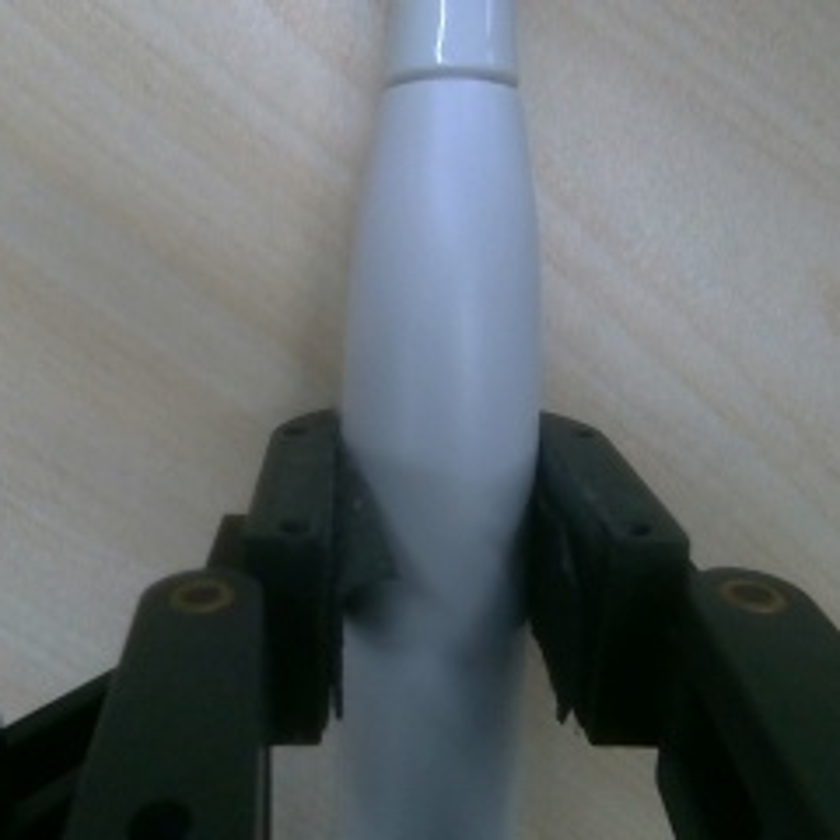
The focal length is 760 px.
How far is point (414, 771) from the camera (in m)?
0.09
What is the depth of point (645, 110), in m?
0.11
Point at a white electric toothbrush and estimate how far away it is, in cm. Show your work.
Location: (439, 404)
Opposite edges: (344, 420), (537, 420)
Size in pixels = 537 - 344 = 193 px
True size ≈ 2.2 cm
Distance = focal length * true size / size in pixels = 760 * 2.2 / 193 = 8.7 cm
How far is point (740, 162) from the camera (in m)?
0.11
